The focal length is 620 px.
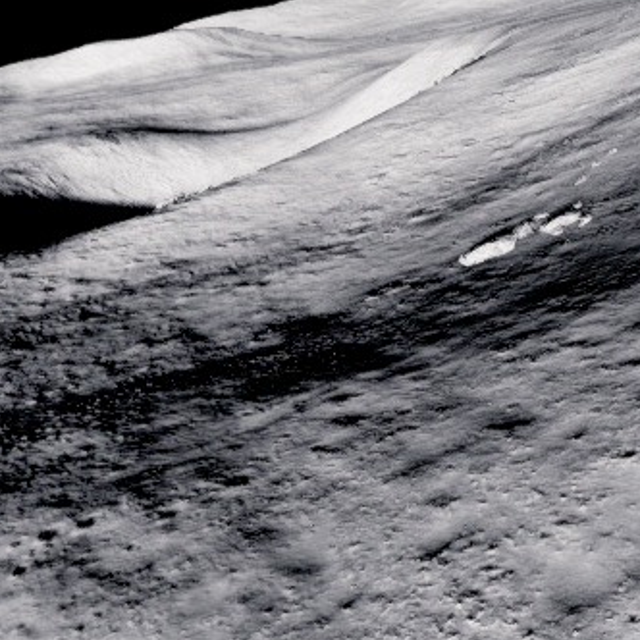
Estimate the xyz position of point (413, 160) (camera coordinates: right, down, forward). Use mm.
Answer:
(6602, -10815, 41811)

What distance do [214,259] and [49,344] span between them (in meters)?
10.7

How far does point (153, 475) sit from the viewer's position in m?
15.2

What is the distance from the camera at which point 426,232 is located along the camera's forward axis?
28.2 metres

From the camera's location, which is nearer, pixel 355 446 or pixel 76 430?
pixel 355 446

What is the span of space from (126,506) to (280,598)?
619 cm

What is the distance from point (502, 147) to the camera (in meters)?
35.8

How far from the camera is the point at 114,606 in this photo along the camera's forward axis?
11.0 metres

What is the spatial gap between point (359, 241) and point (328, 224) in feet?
20.8

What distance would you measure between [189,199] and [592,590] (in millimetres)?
50151

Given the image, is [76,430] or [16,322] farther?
[16,322]

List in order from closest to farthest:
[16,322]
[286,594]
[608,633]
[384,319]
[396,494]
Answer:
[608,633]
[286,594]
[396,494]
[384,319]
[16,322]

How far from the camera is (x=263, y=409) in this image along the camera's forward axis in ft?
53.1

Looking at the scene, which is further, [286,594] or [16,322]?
[16,322]

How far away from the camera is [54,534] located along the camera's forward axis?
47.5 feet

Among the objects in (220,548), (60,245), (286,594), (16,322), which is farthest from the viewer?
(60,245)

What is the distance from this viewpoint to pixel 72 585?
40.4 feet

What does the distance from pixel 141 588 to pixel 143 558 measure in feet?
3.14

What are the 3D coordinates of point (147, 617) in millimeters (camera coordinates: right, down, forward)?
(-2649, 4760, 10321)

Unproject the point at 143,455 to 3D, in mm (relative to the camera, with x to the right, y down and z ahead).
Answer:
(-4327, 3487, 16653)

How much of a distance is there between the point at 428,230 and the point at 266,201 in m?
20.6

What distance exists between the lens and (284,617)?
882cm

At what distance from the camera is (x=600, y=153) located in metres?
25.8
